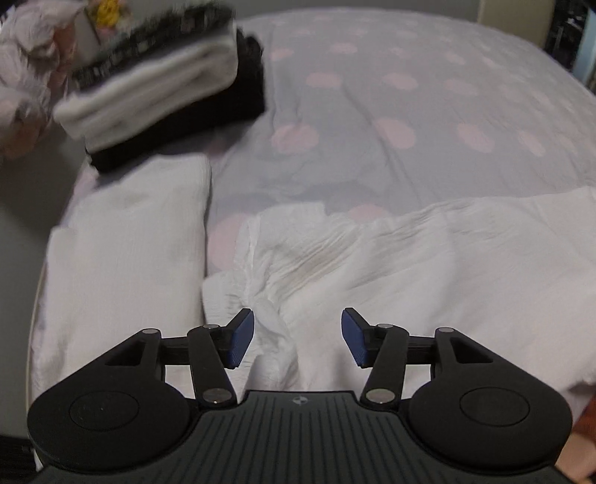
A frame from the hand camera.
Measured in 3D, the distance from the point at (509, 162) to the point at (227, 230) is 401 mm.
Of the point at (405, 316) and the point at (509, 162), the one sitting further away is the point at (509, 162).
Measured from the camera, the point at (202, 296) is 247 mm away.
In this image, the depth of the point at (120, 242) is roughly 269 mm.
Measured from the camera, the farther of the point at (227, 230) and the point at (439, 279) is the point at (227, 230).
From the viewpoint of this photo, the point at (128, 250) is 261 mm away.
